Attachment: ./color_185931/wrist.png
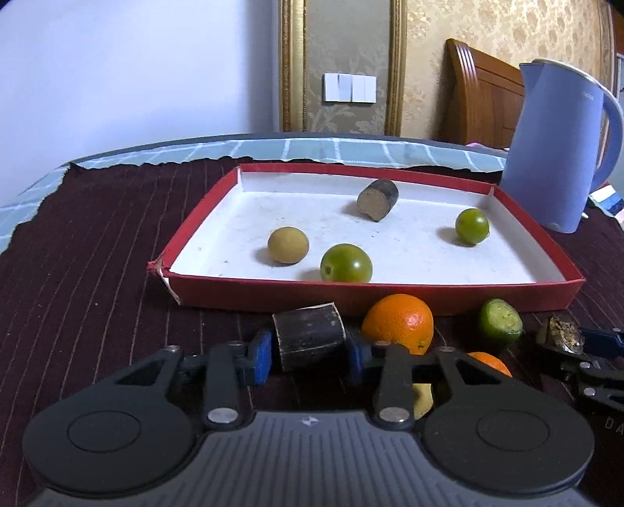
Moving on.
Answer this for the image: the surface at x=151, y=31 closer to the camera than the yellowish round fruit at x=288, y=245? No.
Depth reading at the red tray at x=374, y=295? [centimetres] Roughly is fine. 16 centimeters.
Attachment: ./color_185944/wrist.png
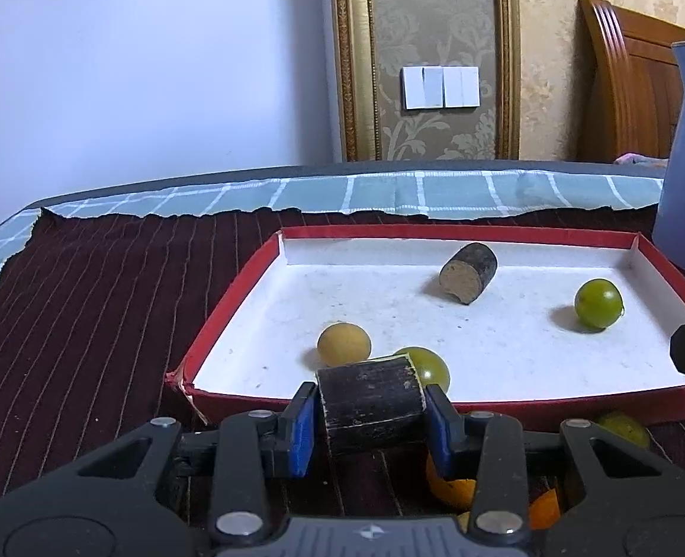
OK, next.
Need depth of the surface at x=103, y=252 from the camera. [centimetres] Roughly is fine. 45 centimeters.
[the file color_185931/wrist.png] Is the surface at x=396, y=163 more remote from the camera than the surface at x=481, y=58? No.
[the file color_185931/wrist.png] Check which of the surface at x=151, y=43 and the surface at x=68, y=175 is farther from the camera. Probably the surface at x=151, y=43.
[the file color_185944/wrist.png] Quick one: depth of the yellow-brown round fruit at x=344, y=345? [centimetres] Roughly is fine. It's 25 centimeters away.
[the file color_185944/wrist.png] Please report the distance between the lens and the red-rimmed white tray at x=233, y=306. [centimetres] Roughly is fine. Roughly 28 centimeters from the viewpoint.
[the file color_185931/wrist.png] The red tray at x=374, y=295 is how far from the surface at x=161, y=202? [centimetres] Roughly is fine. They're about 28 centimeters apart.
